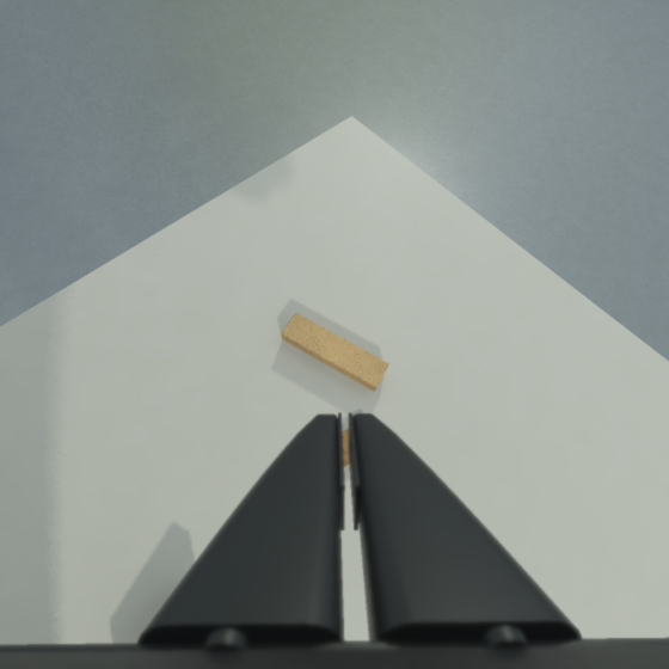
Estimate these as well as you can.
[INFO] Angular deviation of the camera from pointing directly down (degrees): 21
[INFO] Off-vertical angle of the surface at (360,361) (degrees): 90
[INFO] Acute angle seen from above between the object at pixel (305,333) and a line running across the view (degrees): 29
